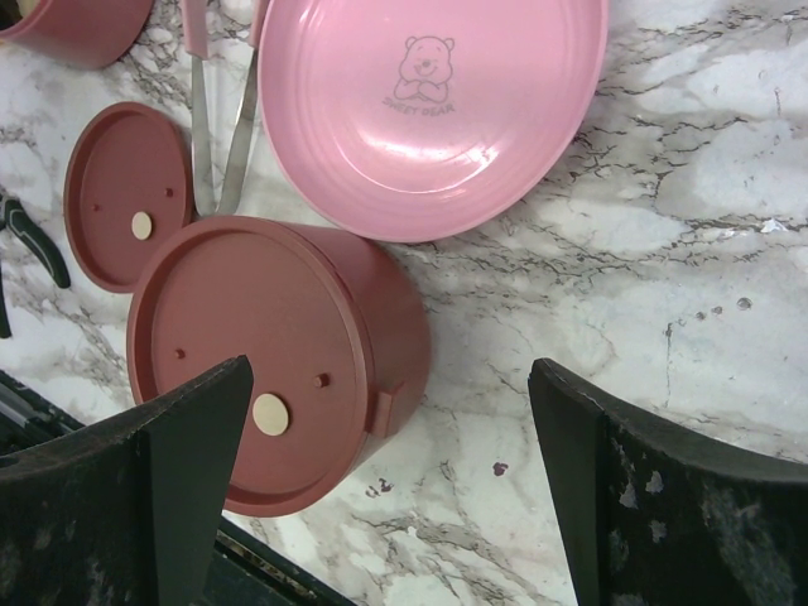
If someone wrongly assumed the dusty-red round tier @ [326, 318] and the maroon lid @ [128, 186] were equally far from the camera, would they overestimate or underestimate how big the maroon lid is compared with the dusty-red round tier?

underestimate

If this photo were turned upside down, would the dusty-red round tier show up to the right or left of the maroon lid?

left

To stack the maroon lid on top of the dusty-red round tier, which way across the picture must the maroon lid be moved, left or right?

right

